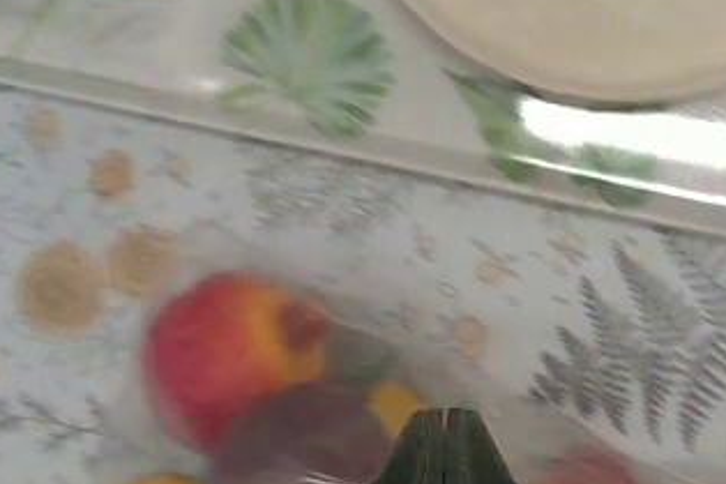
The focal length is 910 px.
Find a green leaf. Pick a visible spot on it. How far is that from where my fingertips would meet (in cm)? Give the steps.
Where the fingertips would meet: at (446, 433), depth ≈ 14.9 cm
Green leaf: at (312, 51), depth ≈ 35.4 cm
Forward = object depth - fingertip depth = 35.4 - 14.9 = 20.5 cm
Right of the fingertips ≈ -5.4 cm
Down from the fingertips ≈ -12.3 cm
Distance = √(forward² + right² + down²) = √(20.5² + (-5.4)² + (-12.3)²) = 24.5 cm
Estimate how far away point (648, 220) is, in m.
0.338
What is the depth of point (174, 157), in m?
0.373
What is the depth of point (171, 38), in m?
0.365
